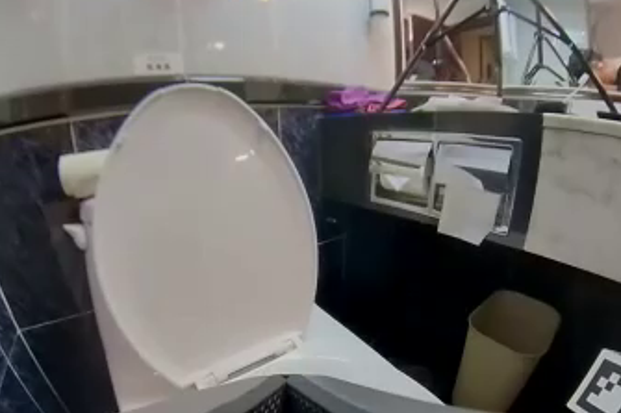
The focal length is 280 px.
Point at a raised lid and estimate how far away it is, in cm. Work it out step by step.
Position in the image: (206, 226)
Endpoints: (98, 278), (301, 185)
Size in pixels = √((301 − 98)² + (278 − 185)²) = 223 px
Physical size ≈ 34.4 cm
Distance from the camera = focal length × physical size / size in pixels = 280 × 34.4 / 223 = 43.2 cm
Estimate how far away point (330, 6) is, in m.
0.648
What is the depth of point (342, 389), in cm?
9.3
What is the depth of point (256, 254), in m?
0.458
